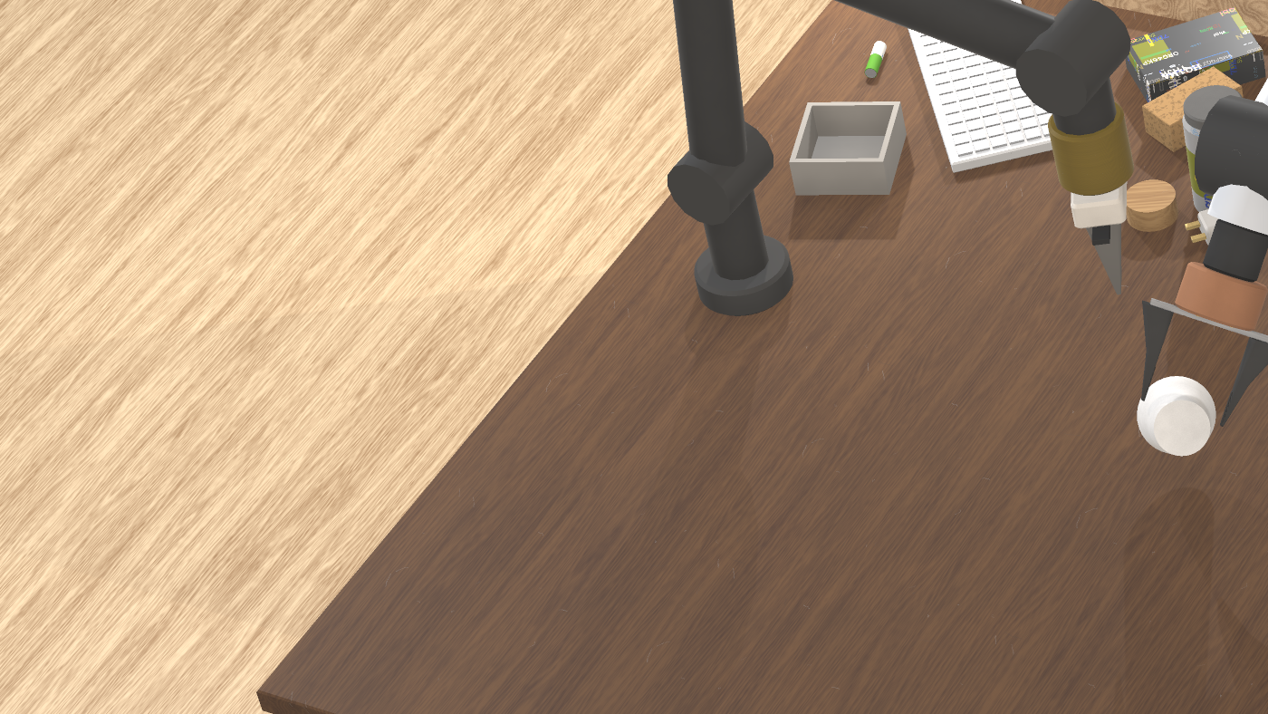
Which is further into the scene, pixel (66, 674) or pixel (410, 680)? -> Pixel (66, 674).
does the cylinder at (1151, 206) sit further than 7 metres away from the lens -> No.
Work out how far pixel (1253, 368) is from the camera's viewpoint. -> Around 4.40 metres.
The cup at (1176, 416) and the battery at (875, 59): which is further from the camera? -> The battery.
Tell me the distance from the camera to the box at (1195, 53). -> Around 4.93 metres.
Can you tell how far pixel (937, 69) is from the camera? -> Around 5.03 metres.
